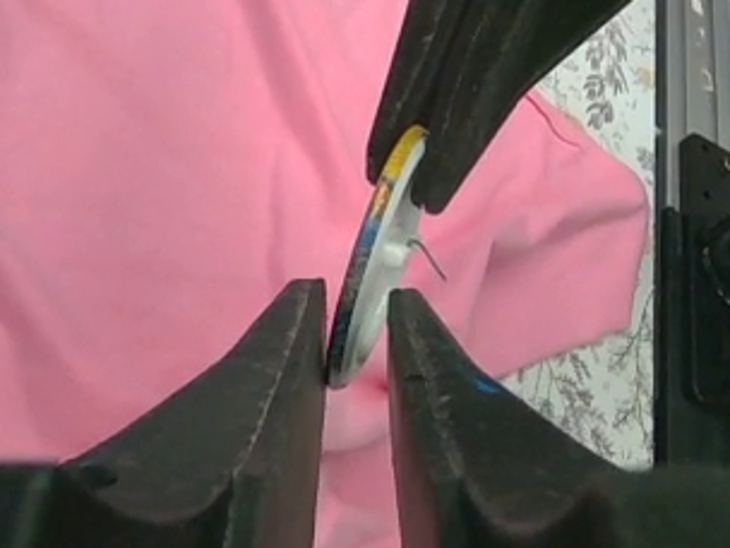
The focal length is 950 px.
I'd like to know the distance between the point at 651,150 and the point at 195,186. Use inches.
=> 12.9 inches.
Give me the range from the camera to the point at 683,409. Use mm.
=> 537 millimeters.
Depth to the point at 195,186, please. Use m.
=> 0.440 meters.
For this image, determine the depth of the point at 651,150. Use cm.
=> 62.0 centimeters.
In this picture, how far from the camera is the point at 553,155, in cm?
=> 56.5 centimeters.
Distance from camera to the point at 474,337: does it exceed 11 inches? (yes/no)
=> Yes.
